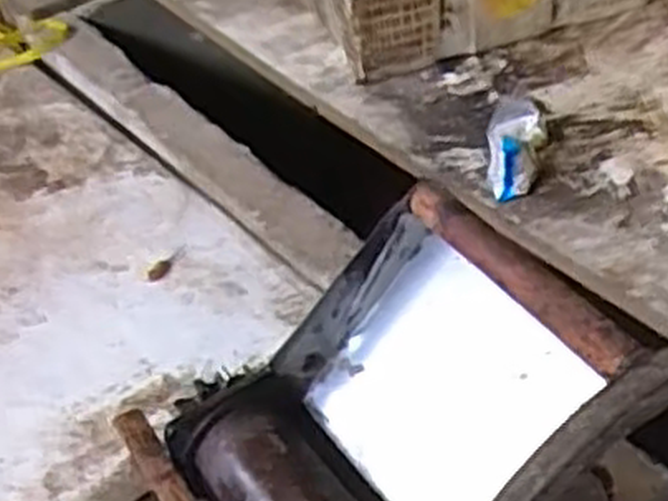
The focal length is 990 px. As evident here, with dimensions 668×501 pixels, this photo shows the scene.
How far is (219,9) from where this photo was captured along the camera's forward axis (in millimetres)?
1459

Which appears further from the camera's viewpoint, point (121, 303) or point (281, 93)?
point (281, 93)

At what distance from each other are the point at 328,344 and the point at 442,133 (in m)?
0.624

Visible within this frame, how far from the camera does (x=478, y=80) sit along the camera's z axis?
1222mm

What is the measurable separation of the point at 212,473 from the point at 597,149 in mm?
693

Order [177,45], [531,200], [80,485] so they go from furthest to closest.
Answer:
1. [177,45]
2. [531,200]
3. [80,485]

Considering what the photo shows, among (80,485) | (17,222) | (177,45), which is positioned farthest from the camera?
(177,45)

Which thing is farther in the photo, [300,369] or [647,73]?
[647,73]

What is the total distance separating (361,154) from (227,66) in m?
0.335

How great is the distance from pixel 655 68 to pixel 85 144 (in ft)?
2.373

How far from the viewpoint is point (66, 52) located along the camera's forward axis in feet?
4.719

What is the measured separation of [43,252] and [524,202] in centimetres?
53.3

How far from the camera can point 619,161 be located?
1.071 m

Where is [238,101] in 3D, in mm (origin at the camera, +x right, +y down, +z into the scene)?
(-132, -207, 1372)

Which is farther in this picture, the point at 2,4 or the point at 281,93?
the point at 2,4

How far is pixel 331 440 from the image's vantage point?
1.927 feet

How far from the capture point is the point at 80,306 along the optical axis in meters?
1.050

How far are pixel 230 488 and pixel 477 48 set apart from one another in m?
0.856

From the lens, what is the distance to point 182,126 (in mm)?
1260

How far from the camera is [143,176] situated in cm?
120.2

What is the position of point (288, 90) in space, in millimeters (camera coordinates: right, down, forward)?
(-59, -207, 1270)

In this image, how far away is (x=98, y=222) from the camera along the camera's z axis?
116.0 cm

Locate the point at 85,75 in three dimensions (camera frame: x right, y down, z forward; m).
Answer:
(-0.355, -0.250, 1.414)
